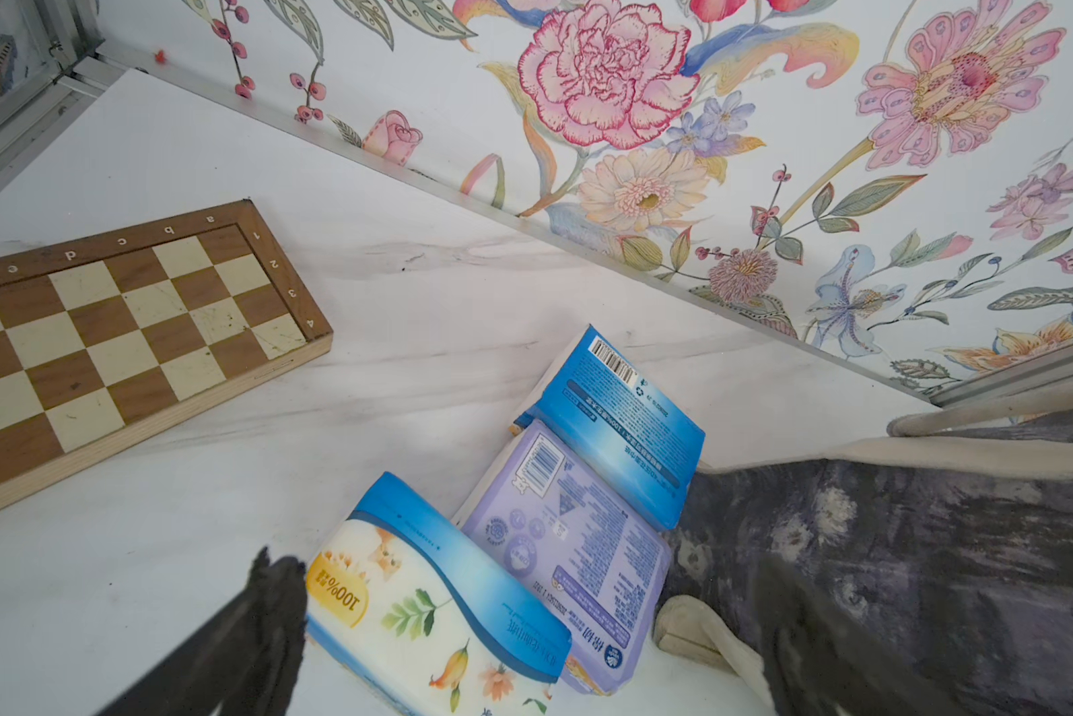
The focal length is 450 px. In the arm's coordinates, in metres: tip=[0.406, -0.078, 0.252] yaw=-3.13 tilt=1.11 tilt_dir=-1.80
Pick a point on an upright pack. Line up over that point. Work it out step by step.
Upright pack: at (437, 617)
Where the gripper would land: (392, 619)
Error right in the image: about 0.021 m
Error up in the image: about 0.002 m
Image right, in the arm's axes = (cos(yaw), sin(yaw)) = (cos(-3.13), sin(-3.13)) = (-1.000, -0.012)
Image up, in the arm's axes = (-sin(yaw), cos(yaw)) = (0.012, -1.000)
Move = error right * image right + error up * image up = 0.021 * (-1.000, -0.012) + 0.002 * (0.012, -1.000) = (-0.021, -0.002) m
Target = tip + move = (0.406, -0.078) + (-0.021, -0.002) = (0.385, -0.080) m
Distance to move = sqrt((-0.021)^2 + (-0.002)^2) = 0.021 m
Already lined up (within 0.02 m)? 0.021 >= 0.02, so no
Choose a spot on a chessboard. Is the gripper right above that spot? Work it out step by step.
Chessboard: at (87, 351)
Where the gripper would land: (392, 619)
Error right in the image: about -0.178 m
Error up in the image: about 0.120 m
Image right, in the arm's axes = (cos(yaw), sin(yaw)) = (cos(-3.13), sin(-3.13)) = (-1.000, -0.012)
Image up, in the arm's axes = (-sin(yaw), cos(yaw)) = (0.012, -1.000)
Move = error right * image right + error up * image up = -0.178 * (-1.000, -0.012) + 0.120 * (0.012, -1.000) = (0.179, -0.118) m
Target = tip + move = (0.406, -0.078) + (0.179, -0.118) = (0.585, -0.196) m
Distance to move = sqrt(0.179^2 + (-0.118)^2) = 0.214 m
Lined up (within 0.02 m)? 0.214 >= 0.02, so no
